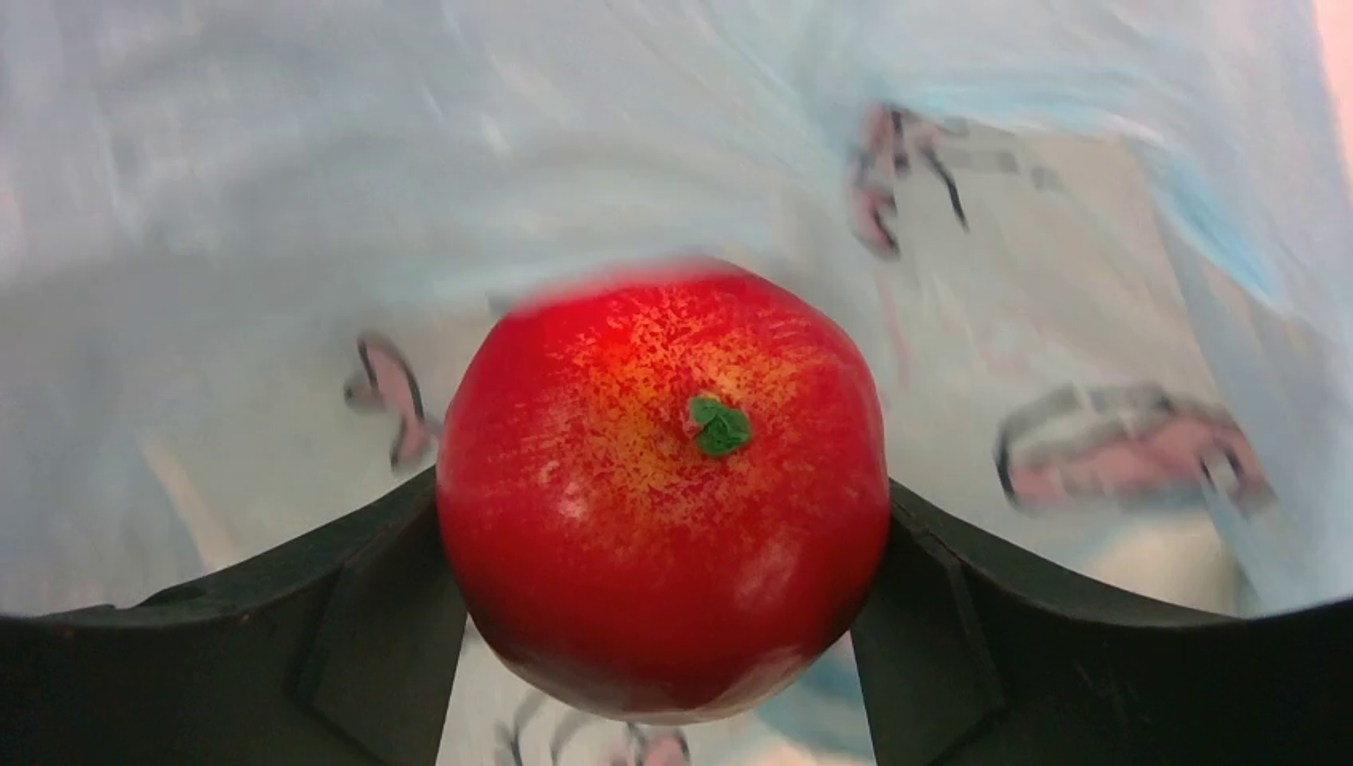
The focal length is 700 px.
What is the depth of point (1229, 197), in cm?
20.1
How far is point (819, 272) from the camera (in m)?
0.213
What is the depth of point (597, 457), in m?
0.093
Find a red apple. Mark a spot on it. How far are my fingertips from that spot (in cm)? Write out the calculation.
Where the fingertips would meet: at (657, 467), depth ≈ 14.9 cm
Red apple: at (664, 471), depth ≈ 9.3 cm
Ahead = object depth − fingertip depth = 9.3 − 14.9 = -5.6 cm
Right of the fingertips ≈ 0.2 cm
Down from the fingertips ≈ -0.6 cm
Total distance = √(ahead² + right² + down²) = √((-5.6)² + 0.2² + (-0.6)²) = 5.6 cm
